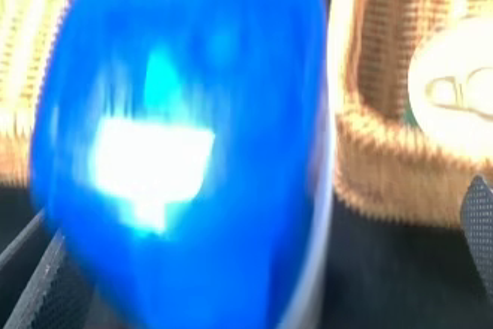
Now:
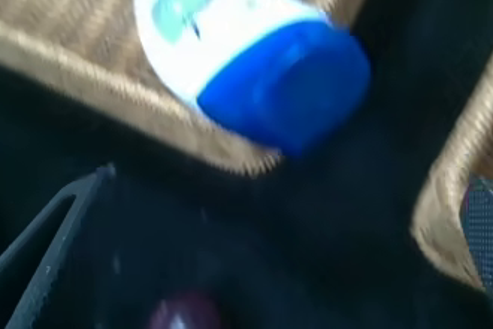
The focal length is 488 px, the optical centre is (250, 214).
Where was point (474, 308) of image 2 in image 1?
[423, 244]
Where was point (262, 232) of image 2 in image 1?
hidden
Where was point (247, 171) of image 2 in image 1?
hidden
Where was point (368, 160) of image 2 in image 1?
hidden
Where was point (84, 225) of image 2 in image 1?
on the gripper
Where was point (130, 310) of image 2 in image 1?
out of view
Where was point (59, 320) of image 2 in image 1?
on the gripper
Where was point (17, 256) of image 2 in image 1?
on the gripper
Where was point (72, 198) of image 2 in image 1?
on the gripper
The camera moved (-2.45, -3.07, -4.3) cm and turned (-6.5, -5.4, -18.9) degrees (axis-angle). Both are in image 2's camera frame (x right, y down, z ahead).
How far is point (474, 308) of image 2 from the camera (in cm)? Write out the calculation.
Same point in image 1: (423, 244)
Lens distortion: small
Corrected for the turn = (423, 244) rotated by (6.5, 5.4, 18.9) degrees = (464, 253)
Shift in y = 253 - 308 = -55 px
Pixels from centre = 253 - 214 = 39 px
Depth = (focal length * move down - pixels from centre * move ahead) / shift = (488 * (-3.07) - 39 * (-4.3)) / (-55) = (-1498.16 - (-167.7)) / (-55) = -1330.46 / (-55) = 24.2 cm
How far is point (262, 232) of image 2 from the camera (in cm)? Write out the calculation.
Same point in image 1: hidden, so can't triangulate
Depth by eye ~ 26.5 cm
